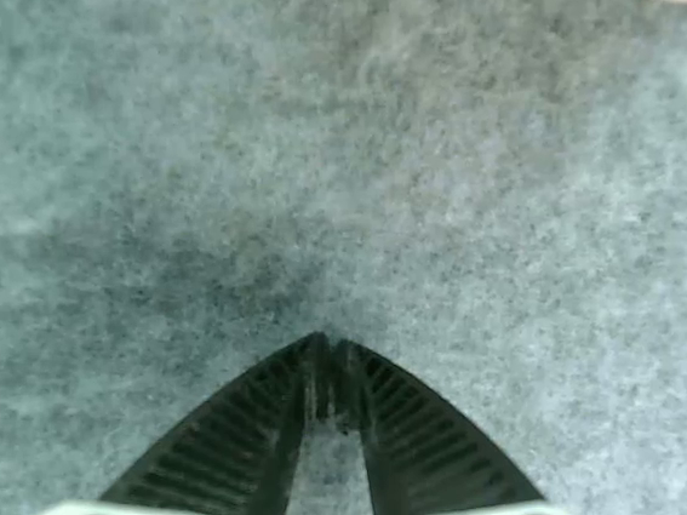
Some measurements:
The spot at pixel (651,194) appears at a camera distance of 0.142 m.
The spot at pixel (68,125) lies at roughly 0.141 m from the camera.
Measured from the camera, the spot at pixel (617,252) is 0.143 m away.
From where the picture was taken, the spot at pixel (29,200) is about 0.141 m away.
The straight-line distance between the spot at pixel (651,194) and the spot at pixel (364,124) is 0.076 m.
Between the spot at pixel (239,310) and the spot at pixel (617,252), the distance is 0.099 m.
